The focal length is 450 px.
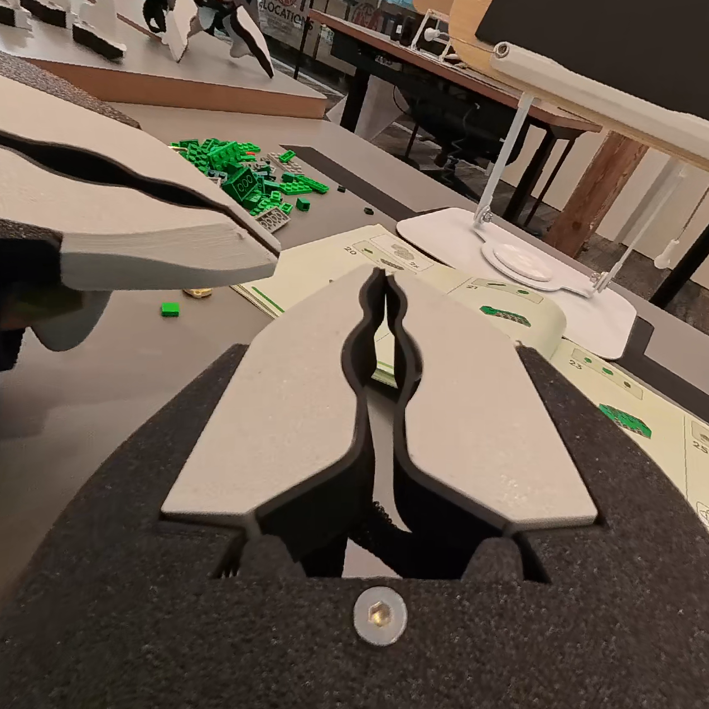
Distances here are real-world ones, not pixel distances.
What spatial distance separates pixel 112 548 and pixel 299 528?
0.024 m

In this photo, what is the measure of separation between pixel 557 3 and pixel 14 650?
0.454 m

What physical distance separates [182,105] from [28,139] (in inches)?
17.82

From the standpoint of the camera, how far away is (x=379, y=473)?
0.663ft

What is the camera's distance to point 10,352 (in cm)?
13.9

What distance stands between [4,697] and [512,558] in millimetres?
57

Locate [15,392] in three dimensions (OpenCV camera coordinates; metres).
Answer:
(-0.127, 0.013, 0.183)

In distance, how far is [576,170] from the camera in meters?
3.299

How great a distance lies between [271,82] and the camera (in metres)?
0.602

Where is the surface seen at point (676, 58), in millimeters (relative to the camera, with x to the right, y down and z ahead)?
(232, -212, 285)

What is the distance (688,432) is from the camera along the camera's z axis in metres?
0.295

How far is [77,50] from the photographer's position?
1.435 feet

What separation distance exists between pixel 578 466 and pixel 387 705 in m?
0.043

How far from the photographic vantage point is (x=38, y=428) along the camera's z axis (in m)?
0.174

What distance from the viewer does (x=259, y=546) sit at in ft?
0.206

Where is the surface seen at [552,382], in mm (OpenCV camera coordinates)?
(38, 5, 85)

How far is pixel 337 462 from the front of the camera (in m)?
0.073
